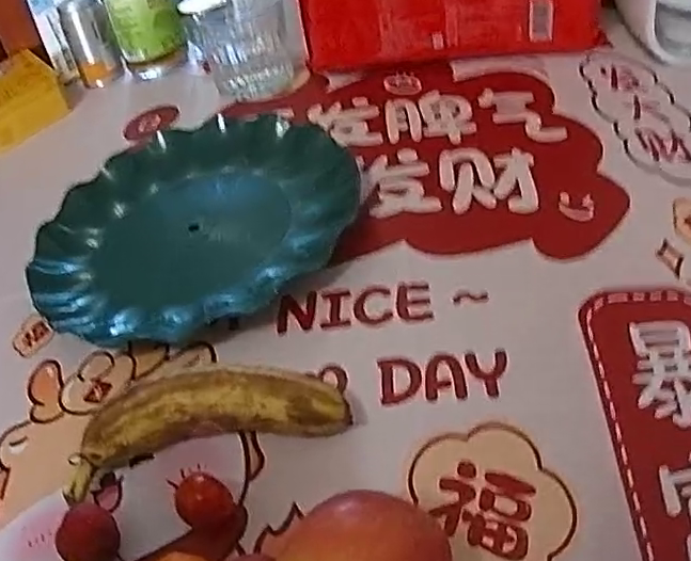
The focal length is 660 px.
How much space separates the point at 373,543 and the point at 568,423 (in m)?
0.14

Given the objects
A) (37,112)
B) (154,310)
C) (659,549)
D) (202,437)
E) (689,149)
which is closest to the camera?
(659,549)

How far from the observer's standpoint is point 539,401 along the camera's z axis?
0.33 meters

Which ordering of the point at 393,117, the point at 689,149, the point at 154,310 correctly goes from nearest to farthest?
the point at 154,310
the point at 689,149
the point at 393,117

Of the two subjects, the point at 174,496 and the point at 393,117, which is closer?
the point at 174,496

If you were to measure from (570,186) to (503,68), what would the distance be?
0.644 feet

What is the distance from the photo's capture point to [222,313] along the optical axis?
368 mm

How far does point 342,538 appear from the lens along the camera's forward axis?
227 mm

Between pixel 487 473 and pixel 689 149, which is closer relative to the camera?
pixel 487 473

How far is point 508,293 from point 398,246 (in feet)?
0.26

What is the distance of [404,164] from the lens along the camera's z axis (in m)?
0.49

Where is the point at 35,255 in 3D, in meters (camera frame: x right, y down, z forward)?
(-0.226, -0.028, 0.443)

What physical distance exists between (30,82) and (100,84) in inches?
3.41

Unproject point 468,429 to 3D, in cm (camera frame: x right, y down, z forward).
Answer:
(6.2, 7.4, 31.9)

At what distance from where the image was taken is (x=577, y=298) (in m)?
0.37

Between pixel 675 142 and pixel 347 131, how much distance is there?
27.0cm

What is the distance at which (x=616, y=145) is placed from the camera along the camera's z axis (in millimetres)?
484

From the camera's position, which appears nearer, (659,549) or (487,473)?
(659,549)

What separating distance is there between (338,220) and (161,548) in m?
0.23

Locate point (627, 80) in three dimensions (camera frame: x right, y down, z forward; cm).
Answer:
(26.0, -20.2, 56.3)

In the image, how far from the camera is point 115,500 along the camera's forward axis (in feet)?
1.04

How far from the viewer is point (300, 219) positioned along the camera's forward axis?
44.1cm

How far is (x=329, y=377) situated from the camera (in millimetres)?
355
